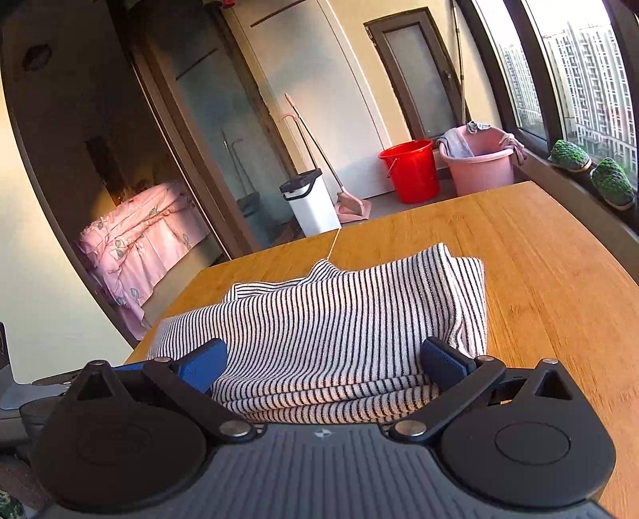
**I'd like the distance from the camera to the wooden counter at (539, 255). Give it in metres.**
About 0.189 metres from the camera.

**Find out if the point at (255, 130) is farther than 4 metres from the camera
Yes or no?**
no

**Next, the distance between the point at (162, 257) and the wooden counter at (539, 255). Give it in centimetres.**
My estimate is 172.7 centimetres.

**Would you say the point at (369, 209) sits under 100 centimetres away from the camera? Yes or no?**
no

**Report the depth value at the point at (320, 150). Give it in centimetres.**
Looks like 169.6 centimetres.

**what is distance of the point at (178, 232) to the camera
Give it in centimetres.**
I'd say 164.3 centimetres.

